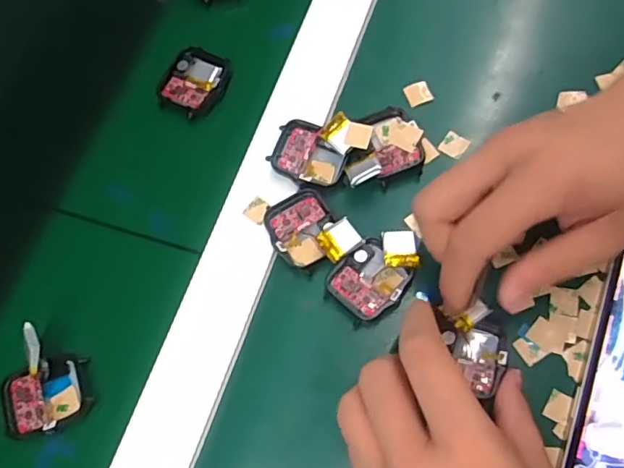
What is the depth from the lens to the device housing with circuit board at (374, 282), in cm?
29.0
